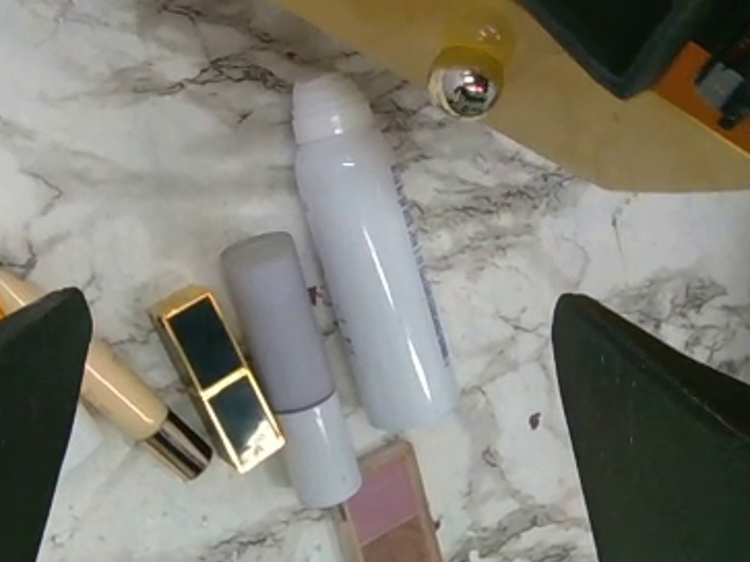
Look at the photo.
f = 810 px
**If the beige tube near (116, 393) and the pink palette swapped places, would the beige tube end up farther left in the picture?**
no

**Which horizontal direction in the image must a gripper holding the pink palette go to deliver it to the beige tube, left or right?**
left

